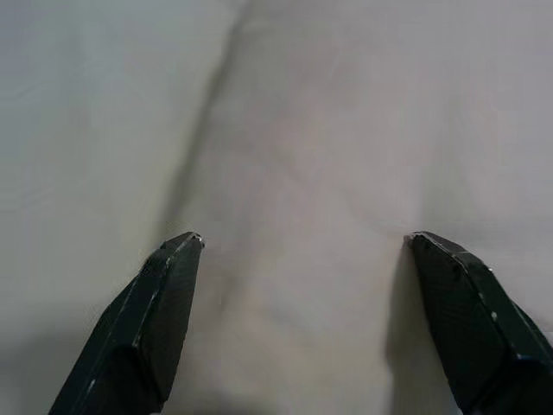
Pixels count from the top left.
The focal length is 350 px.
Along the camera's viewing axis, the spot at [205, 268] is 4.1 inches out.
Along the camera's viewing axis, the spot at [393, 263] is 4.4 inches out.
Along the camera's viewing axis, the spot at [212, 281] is 4.1 inches out.
